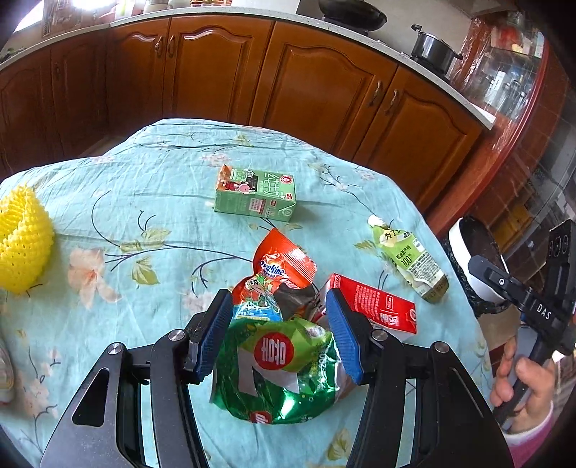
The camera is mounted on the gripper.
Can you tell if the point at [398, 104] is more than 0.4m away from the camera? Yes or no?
Yes
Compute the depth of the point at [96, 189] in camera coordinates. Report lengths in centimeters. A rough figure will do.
21
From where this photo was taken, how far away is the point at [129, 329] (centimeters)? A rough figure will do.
13
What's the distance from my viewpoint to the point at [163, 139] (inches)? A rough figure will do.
16
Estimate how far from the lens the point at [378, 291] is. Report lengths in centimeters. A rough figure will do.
16
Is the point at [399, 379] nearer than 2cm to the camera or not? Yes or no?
No
